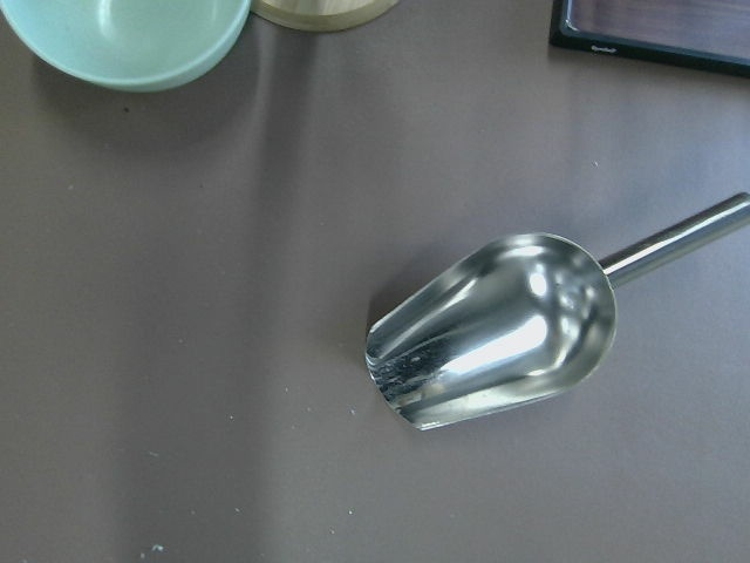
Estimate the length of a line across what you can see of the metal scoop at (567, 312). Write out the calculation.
True span ~ 8.6 cm
Endpoints: (545, 234), (585, 376)
Span in the image = sqrt((585 - 545)**2 + (376 - 234)**2) = 148 px
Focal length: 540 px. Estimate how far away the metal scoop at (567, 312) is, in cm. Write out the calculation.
Depth = focal length * true span / span in the image = 540 * 8.6 / 148 = 31.4 cm
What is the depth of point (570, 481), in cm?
35.2
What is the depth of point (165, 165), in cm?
33.6
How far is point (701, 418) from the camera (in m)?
0.36
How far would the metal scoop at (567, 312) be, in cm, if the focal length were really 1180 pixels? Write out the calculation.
Depth = focal length * true span / span in the image = 1180 * 8.6 / 148 = 68.6 cm
